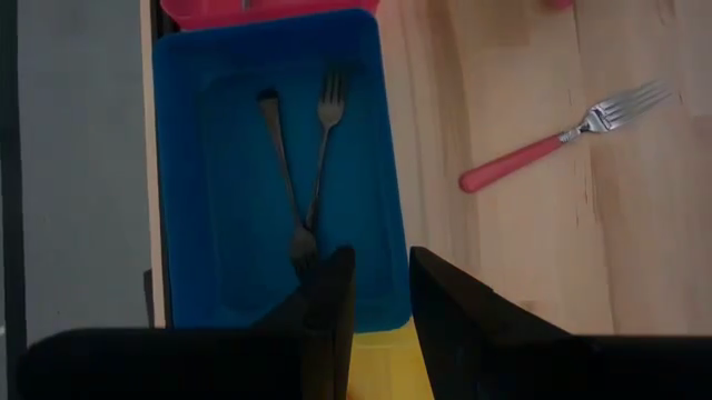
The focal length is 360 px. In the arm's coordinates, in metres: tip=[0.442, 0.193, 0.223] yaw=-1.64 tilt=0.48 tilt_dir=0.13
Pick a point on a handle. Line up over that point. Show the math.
Handle: at (497, 168)
Where the gripper would land: (396, 253)
Offset right in the picture ~ 0.095 m
Offset up in the picture ~ 0.078 m
Picture right, in the arm's axes = (cos(yaw), sin(yaw)) = (cos(-1.64), sin(-1.64)) = (-0.069, -0.998)
Picture up, in the arm's axes = (-sin(yaw), cos(yaw)) = (0.998, -0.069)
Move = offset right * picture right + offset up * picture up = 0.095 * (-0.069, -0.998) + 0.078 * (0.998, -0.069) = (0.071, -0.100) m
Target = tip + move = (0.442, 0.193) + (0.071, -0.100) = (0.513, 0.093) m
Distance to move = sqrt(0.071**2 + (-0.100)**2) = 0.123 m
Lined up to begin with (within 0.02 m)? 0.123 >= 0.02, so no
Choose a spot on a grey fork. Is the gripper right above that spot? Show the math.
Grey fork: at (303, 250)
Where the gripper would land: (396, 253)
Offset right in the picture ~ -0.085 m
Offset up in the picture ~ 0.003 m
Picture right, in the arm's axes = (cos(yaw), sin(yaw)) = (cos(-1.64), sin(-1.64)) = (-0.069, -0.998)
Picture up, in the arm's axes = (-sin(yaw), cos(yaw)) = (0.998, -0.069)
Move = offset right * picture right + offset up * picture up = -0.085 * (-0.069, -0.998) + 0.003 * (0.998, -0.069) = (0.009, 0.085) m
Target = tip + move = (0.442, 0.193) + (0.009, 0.085) = (0.451, 0.278) m
Distance to move = sqrt(0.009**2 + 0.085**2) = 0.085 m
Lined up (within 0.02 m)? 0.085 >= 0.02, so no
